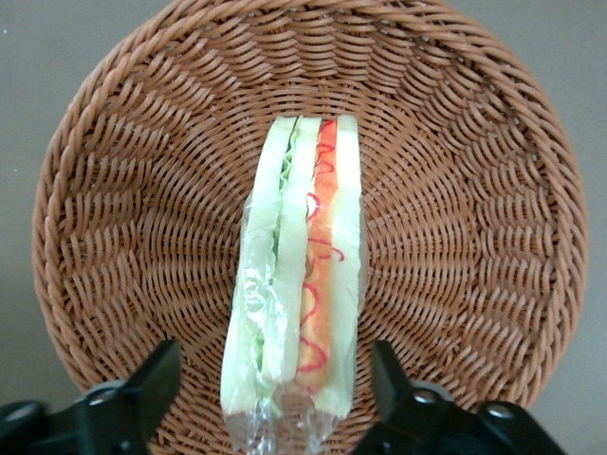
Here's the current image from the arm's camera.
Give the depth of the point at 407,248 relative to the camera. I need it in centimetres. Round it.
23 cm.

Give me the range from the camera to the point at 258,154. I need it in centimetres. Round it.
23 cm.

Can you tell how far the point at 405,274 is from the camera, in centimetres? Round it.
24 cm.

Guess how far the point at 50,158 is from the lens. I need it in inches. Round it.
7 in.

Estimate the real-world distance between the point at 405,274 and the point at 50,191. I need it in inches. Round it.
8 in.

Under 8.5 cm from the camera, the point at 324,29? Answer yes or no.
No.

